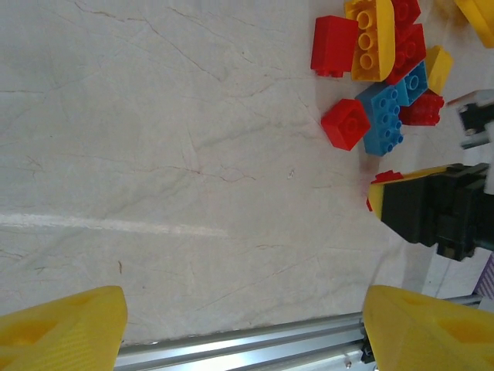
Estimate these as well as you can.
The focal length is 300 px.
### Of the two ends of the x-interval covering the blue lego near (412,85) and the red lego near (335,34), which, left or right, is set by the blue lego near (412,85)?
Right

### Of the right or left border of the picture, which does the red lego near (335,34) sit nearer to?
Right

### Moving sideways at a steady speed, the blue lego near (412,85) would exit the picture slowest by heading which way, left or right?
Left

